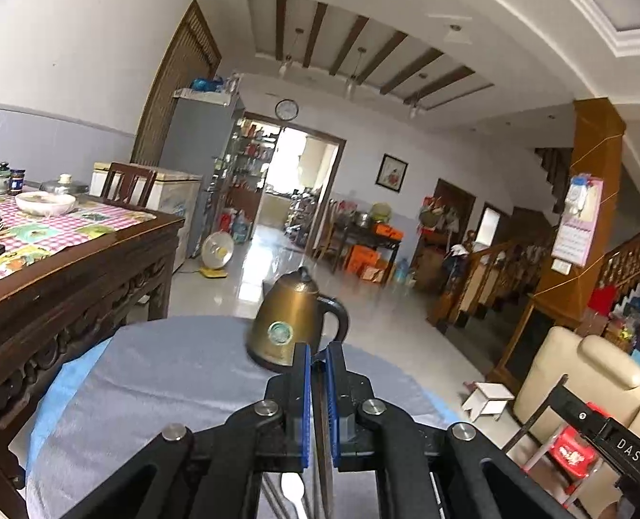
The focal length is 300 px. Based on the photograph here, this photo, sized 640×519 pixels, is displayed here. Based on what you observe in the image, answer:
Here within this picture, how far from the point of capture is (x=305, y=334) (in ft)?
2.079

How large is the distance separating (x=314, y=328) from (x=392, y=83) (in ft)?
12.575

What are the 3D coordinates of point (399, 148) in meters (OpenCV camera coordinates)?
(1.392, -1.947, 4.756)

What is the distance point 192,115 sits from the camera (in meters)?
2.563

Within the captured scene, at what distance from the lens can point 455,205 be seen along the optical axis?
515.3 centimetres

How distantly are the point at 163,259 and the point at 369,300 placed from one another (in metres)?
2.917

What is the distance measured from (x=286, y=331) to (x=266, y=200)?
15.155 ft

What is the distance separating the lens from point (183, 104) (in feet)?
8.259

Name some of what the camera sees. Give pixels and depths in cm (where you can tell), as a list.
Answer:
- gold kettle (290, 325): 61.6 cm
- small white stool (488, 399): 149.9 cm
- cream armchair (587, 377)
- thin metal utensil (322, 425)
- dark carved sideboard (50, 291)

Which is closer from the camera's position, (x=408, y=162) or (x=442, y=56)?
(x=442, y=56)

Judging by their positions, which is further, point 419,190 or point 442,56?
point 419,190

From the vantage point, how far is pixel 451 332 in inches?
117.45

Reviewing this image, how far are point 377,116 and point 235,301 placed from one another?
394.3 cm

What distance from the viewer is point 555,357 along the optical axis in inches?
53.83

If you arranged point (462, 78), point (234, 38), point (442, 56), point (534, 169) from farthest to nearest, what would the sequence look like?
point (534, 169) > point (234, 38) > point (462, 78) > point (442, 56)

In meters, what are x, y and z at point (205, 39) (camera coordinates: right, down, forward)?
(-1.283, -2.568, 2.495)

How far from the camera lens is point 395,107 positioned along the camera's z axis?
409.0cm

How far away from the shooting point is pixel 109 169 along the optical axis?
4.112 ft
